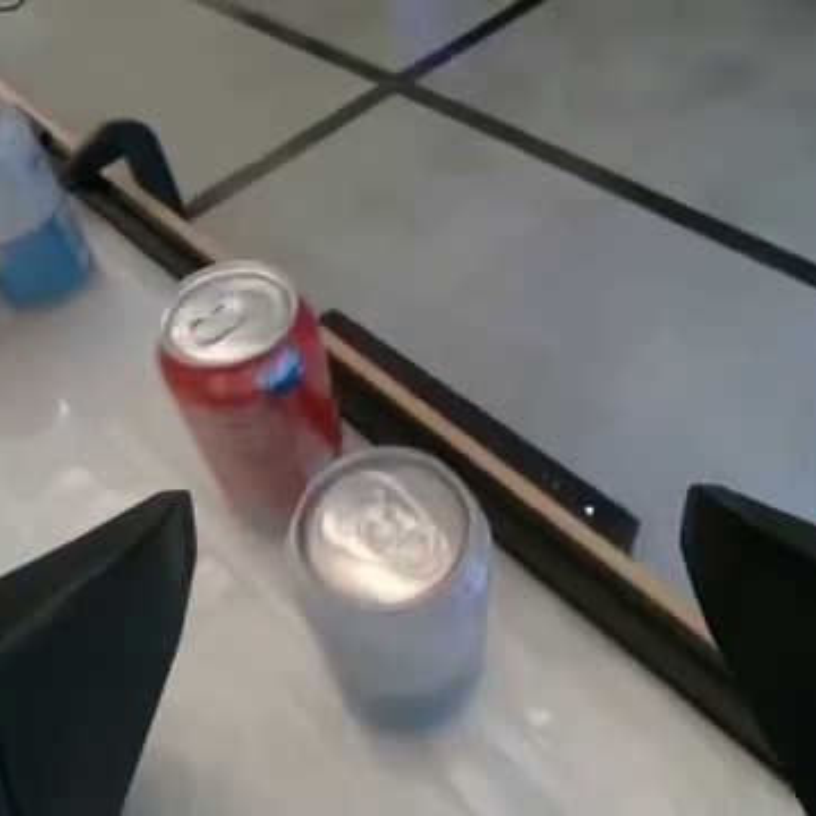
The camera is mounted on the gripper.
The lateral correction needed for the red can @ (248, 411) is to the left.
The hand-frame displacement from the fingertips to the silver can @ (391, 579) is 0.3 inches to the left, 3.0 inches down and 4.0 inches forward.
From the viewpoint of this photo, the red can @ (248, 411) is 11.4 inches away.
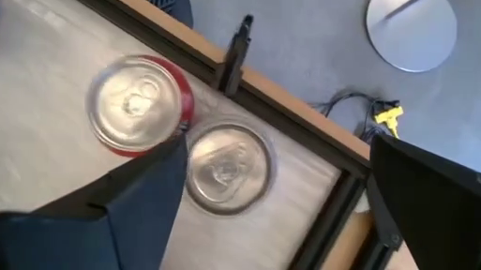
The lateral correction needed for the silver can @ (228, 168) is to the left.
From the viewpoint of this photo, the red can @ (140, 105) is 7.1 inches away.
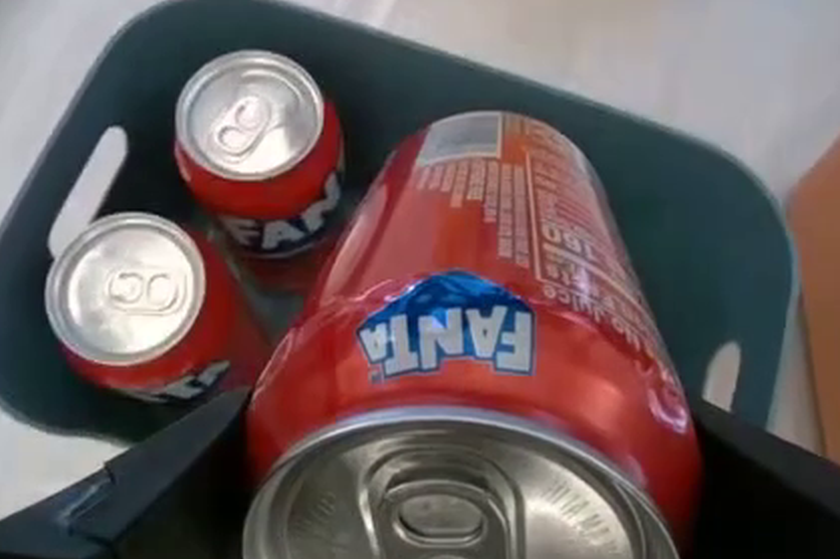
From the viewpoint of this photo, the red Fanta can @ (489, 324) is 3.2 inches away.
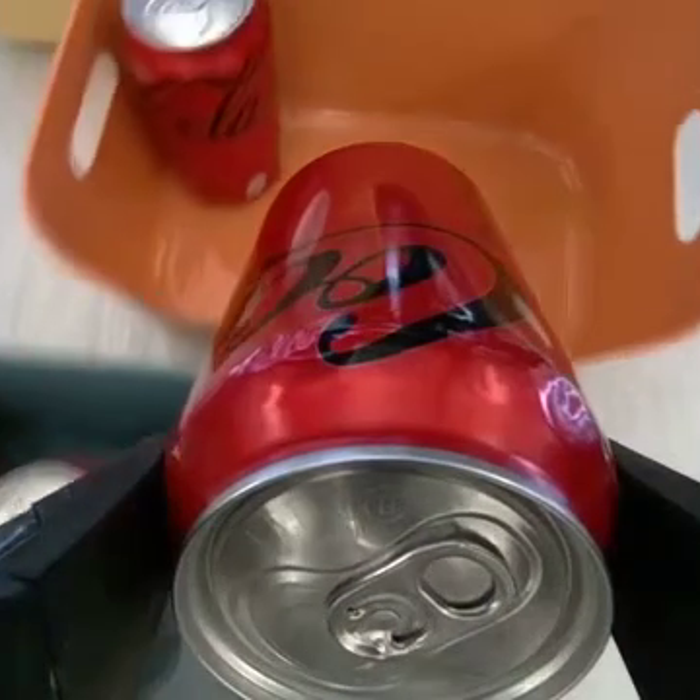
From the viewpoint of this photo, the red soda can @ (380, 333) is 3.3 inches away.
